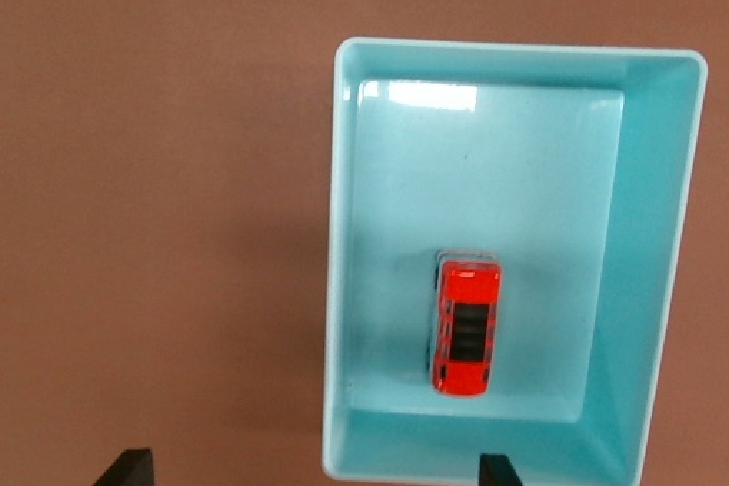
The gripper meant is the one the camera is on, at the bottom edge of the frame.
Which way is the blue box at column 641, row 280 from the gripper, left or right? right
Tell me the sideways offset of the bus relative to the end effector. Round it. 0.10 metres to the right
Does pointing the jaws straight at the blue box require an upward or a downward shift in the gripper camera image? up
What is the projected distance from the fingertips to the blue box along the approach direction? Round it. 0.26 metres
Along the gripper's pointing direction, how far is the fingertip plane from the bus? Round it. 0.27 metres
